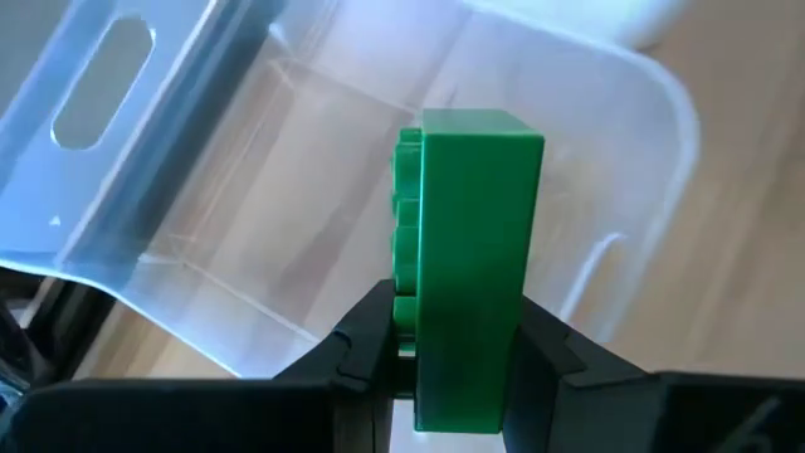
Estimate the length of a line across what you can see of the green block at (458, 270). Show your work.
Real size: about 2.6 cm
Opposite edges: (393, 262), (524, 279)
Size in the image = sqrt((524 - 393)^2 + (279 - 262)^2) = 132 px
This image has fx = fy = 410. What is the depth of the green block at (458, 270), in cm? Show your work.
Distance from the camera = focal length * real size / size in the image = 410 * 2.6 / 132 = 8.1 cm
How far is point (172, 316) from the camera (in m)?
0.202
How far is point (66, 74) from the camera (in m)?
0.144
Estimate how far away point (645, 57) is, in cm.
18.5
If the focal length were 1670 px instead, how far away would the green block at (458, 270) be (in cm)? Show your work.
Distance from the camera = focal length * real size / size in the image = 1670 * 2.6 / 132 = 32.9 cm
